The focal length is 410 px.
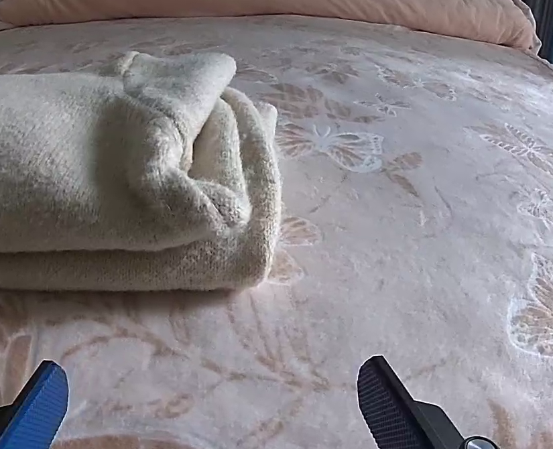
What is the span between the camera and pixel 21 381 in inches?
5.73

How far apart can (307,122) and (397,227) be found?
0.16 meters

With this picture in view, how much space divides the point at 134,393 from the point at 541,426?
194 millimetres

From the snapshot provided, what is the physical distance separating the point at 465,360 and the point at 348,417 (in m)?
0.07

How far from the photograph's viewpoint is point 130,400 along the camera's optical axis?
15.0cm

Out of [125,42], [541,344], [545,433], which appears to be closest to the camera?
[545,433]

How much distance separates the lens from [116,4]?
0.82 m

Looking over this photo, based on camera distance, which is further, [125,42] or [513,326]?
[125,42]

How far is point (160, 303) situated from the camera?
0.634ft

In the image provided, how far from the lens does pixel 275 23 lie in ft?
2.63

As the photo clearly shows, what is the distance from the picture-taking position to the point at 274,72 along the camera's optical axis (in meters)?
0.51

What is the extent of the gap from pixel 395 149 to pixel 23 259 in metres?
0.32

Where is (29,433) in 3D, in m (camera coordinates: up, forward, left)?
(-0.049, 0.075, 0.057)

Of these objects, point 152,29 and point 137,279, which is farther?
point 152,29

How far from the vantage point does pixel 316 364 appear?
178mm

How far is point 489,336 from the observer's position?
199 millimetres

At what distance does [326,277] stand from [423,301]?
0.186 ft

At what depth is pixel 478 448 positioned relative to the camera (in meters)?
0.07

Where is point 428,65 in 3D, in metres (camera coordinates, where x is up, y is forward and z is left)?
(0.301, 0.710, -0.295)

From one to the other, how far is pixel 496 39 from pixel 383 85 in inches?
40.30

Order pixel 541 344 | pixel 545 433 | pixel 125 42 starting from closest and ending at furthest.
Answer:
pixel 545 433
pixel 541 344
pixel 125 42

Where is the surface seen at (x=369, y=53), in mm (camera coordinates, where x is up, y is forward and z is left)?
(302, 684, -173)

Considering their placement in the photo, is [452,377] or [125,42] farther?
[125,42]
